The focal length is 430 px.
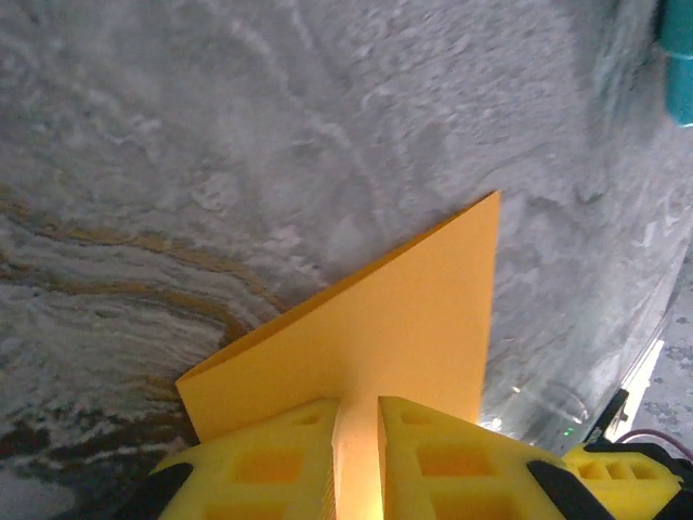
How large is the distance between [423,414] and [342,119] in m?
0.056

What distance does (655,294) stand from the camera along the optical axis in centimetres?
41.6

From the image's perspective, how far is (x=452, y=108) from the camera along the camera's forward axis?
0.096 m

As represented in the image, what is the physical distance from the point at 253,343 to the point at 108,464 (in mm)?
28

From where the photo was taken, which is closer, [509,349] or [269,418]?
[269,418]

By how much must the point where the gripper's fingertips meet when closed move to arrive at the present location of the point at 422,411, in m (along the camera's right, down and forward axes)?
(0.012, -0.006, -0.012)

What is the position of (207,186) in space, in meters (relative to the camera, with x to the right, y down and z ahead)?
(-0.021, -0.011, 0.061)

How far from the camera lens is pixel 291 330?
0.263 ft

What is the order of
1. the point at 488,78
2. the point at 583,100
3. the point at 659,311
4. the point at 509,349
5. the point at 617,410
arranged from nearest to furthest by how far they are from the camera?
the point at 488,78
the point at 583,100
the point at 509,349
the point at 617,410
the point at 659,311

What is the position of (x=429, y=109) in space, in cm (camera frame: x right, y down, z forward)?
(1.6, -3.2, 9.0)

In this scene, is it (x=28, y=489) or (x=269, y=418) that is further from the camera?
(x=269, y=418)

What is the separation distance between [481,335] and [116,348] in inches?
4.60

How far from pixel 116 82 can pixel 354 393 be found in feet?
0.259

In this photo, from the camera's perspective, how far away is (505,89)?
10.8cm

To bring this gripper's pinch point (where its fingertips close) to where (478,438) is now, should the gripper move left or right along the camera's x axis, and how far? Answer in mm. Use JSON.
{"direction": "right", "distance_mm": 20}

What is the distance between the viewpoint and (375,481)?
12.3 centimetres

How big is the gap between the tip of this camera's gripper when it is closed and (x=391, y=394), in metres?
0.023

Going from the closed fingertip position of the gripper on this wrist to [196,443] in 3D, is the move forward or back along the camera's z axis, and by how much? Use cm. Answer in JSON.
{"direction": "back", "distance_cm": 1.8}

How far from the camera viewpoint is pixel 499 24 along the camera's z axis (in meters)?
0.098

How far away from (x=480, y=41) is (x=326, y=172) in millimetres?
51

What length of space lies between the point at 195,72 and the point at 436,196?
0.063 m

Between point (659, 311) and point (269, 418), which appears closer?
point (269, 418)

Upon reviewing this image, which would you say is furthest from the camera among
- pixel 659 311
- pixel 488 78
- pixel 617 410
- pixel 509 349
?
pixel 659 311

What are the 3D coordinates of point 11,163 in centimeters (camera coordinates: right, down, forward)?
(-3.6, -1.0, 4.5)

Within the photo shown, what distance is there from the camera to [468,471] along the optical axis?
0.071 meters

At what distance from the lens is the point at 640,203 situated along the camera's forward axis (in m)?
0.251

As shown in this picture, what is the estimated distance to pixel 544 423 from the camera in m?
0.259
